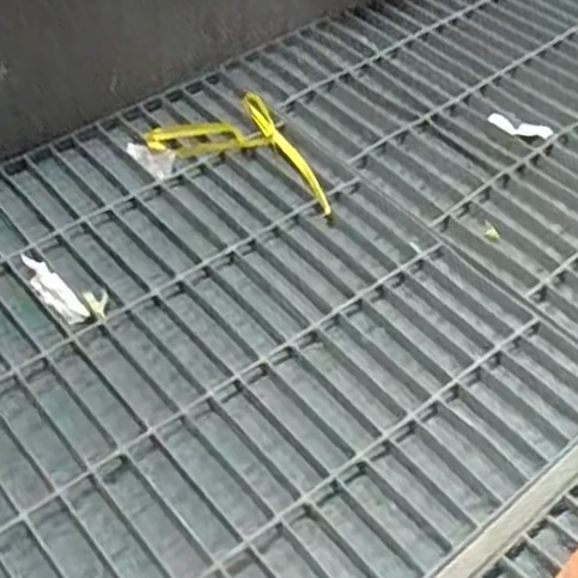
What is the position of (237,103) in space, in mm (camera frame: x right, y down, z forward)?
(-91, -327, 1507)

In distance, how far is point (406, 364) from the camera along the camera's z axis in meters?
1.190

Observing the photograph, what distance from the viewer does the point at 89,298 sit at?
3.965 feet

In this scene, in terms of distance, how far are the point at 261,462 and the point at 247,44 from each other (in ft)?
2.688

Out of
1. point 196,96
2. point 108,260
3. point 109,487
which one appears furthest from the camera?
point 196,96

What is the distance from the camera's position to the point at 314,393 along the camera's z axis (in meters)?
1.141

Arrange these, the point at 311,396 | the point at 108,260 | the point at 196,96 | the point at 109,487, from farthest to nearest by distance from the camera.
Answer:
the point at 196,96 → the point at 108,260 → the point at 311,396 → the point at 109,487

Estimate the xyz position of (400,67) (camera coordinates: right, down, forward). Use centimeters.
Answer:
(21.5, -42.7, 164.0)

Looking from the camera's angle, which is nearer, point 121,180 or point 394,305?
point 394,305

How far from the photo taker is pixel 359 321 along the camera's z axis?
1222mm

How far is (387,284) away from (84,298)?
16.96 inches

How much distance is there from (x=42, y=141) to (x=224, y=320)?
42.1cm

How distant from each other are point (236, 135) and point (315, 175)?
148 millimetres

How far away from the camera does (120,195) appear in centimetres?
139.4

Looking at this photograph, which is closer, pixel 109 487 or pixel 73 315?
pixel 109 487

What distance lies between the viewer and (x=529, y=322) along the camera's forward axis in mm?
1231

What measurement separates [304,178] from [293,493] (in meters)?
0.559

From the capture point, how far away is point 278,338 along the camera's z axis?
120.0 cm

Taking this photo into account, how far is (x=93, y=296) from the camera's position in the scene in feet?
3.976

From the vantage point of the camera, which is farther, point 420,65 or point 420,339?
point 420,65

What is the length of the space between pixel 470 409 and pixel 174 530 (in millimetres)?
403

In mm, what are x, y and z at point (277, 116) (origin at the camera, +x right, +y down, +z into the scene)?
(-21, -298, 1481)

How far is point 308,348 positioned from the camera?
46.71 inches
